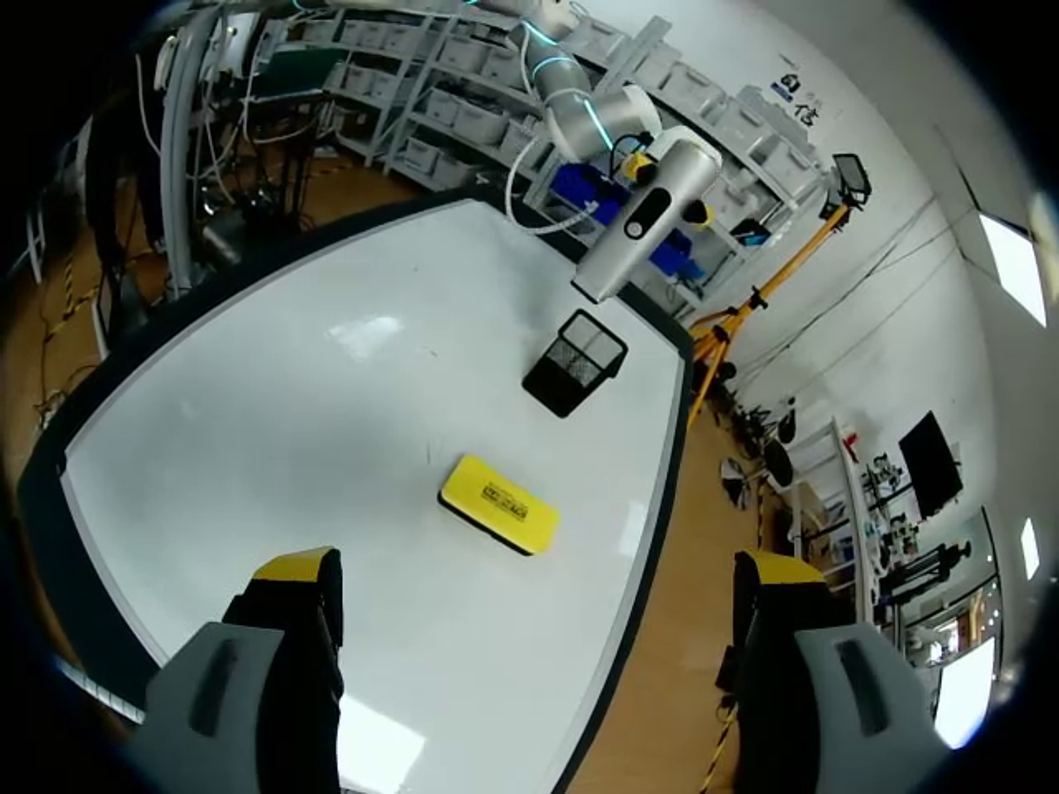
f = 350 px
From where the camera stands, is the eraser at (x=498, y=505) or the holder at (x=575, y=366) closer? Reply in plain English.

Of the eraser at (x=498, y=505) and the holder at (x=575, y=366), the camera is closer to the eraser.

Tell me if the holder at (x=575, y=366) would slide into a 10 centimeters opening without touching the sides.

Yes.

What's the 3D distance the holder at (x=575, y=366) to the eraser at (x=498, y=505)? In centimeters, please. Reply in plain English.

A string stretched from the holder at (x=575, y=366) to the eraser at (x=498, y=505) would measure 17.1 centimeters.

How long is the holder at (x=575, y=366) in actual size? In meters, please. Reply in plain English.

The overall length of the holder at (x=575, y=366) works out to 0.120 meters.

